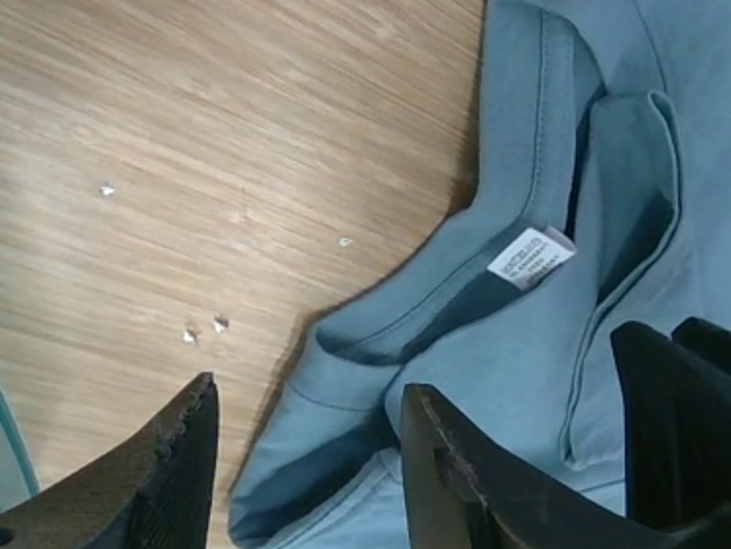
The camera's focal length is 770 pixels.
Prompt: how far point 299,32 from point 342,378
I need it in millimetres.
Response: around 125 mm

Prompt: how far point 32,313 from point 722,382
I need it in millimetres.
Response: around 219 mm

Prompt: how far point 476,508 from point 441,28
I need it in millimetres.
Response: around 189 mm

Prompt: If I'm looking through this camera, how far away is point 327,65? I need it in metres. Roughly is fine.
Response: around 0.24 m

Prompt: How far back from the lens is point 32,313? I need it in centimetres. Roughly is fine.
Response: around 24 cm

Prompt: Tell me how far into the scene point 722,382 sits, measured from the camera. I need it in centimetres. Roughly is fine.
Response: around 24 cm

